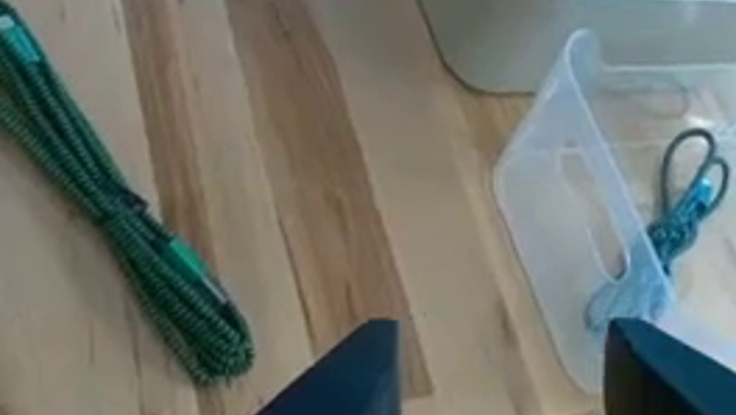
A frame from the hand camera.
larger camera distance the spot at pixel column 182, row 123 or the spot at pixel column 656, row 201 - The spot at pixel column 656, row 201
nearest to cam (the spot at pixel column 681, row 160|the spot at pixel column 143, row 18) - The spot at pixel column 143, row 18
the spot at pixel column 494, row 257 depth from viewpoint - 38.6 cm
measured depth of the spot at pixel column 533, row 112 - 36.6 cm
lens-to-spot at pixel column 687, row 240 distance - 41.1 cm
